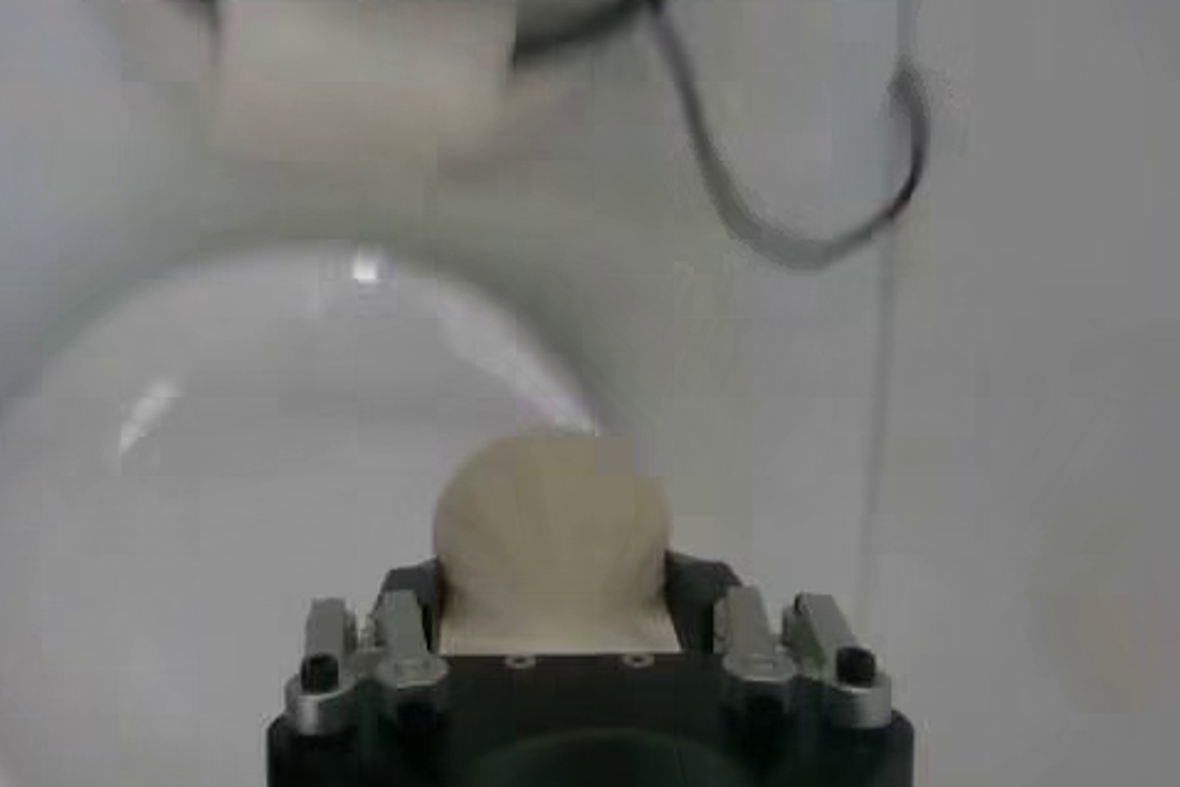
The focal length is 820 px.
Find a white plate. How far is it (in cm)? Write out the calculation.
Location: (174, 516)
Edge pixels: (16, 773), (419, 270)
Span in pixels = √((419 − 16)² + (773 − 270)²) = 645 px
Physical span ≈ 29.4 cm
Depth = focal length × physical span ÷ span in pixels = 820 × 29.4 ÷ 645 = 37.4 cm
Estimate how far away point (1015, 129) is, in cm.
55.5
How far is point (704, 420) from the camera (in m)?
0.479
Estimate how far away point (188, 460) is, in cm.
39.0
